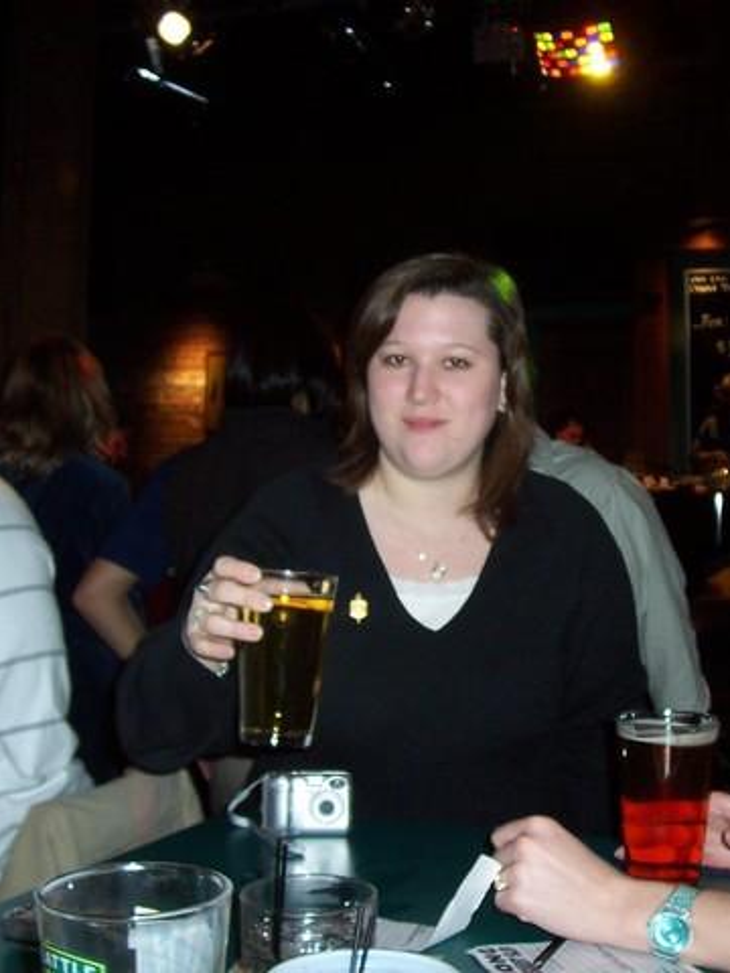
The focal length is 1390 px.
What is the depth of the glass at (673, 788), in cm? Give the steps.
Edges: (670, 711), (648, 880)
Actual size ≈ 14.4 cm
Size in pixels = sqrt((670 - 648)^2 + (880 - 711)^2) = 170 px
Distance = focal length * actual size / size in pixels = 1390 * 14.4 / 170 = 117.7 cm
